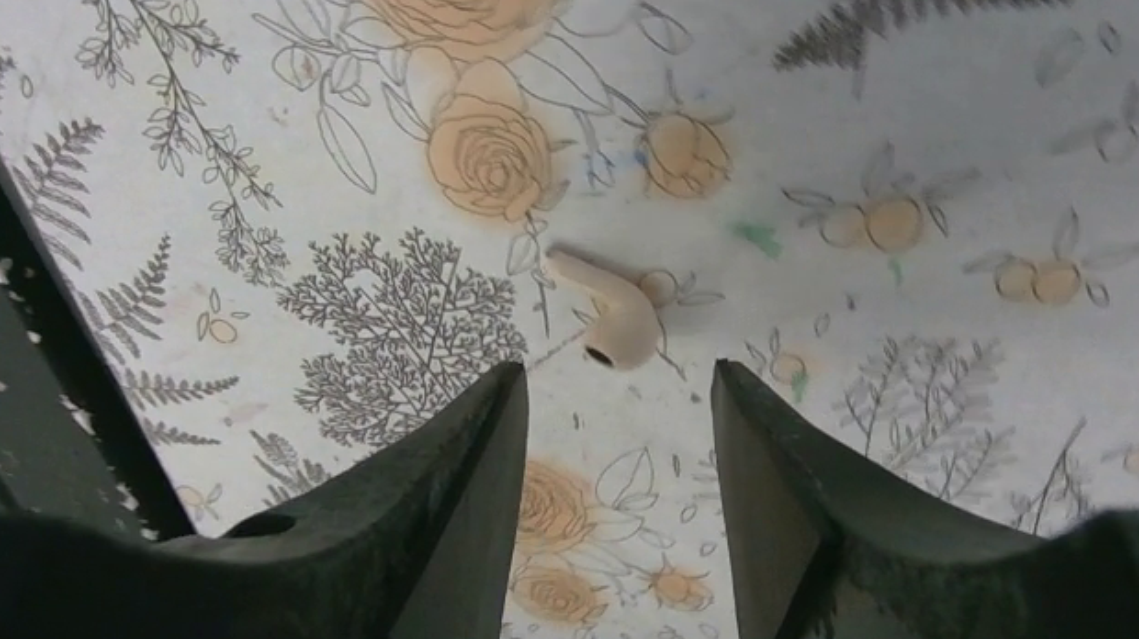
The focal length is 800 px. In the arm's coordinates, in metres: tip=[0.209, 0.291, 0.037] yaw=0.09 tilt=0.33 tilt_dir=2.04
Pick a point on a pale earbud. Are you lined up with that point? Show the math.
Pale earbud: at (623, 335)
Spot straight below the gripper: (635, 295)
Offset right in the picture ≈ -0.002 m
Offset up in the picture ≈ -0.008 m
Picture right, in the arm's axes = (cos(yaw), sin(yaw)) = (cos(0.09), sin(0.09)) = (0.996, 0.090)
Picture up, in the arm's axes = (-sin(yaw), cos(yaw)) = (-0.090, 0.996)
Move = offset right × picture right + offset up × picture up = -0.002 × (0.996, 0.090) + (-0.008) × (-0.090, 0.996) = (-0.001, -0.008) m
Target = tip + move = (0.209, 0.291) + (-0.001, -0.008) = (0.208, 0.283) m
Distance to move = √((-0.001)² + (-0.008)²) = 0.008 m
Lined up (within 0.02 m)? 0.008 < 0.02, so yes
